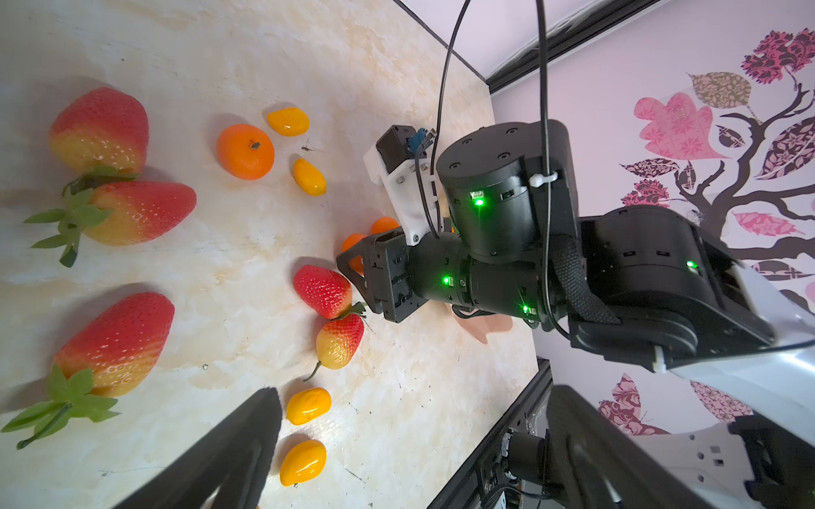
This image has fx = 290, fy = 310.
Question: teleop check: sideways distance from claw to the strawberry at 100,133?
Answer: Taken left-right from the claw, the strawberry at 100,133 is located 17.8 cm left.

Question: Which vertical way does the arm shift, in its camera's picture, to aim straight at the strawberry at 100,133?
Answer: In the camera picture, the jaws need to travel toward the strawberry at 100,133 by going up.

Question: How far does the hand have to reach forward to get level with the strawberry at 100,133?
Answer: Measured along the approach axis, the fingertips are short of the strawberry at 100,133 by 11.1 cm.

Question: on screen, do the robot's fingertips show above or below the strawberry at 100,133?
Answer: The robot's fingertips appear below the strawberry at 100,133 in the image.

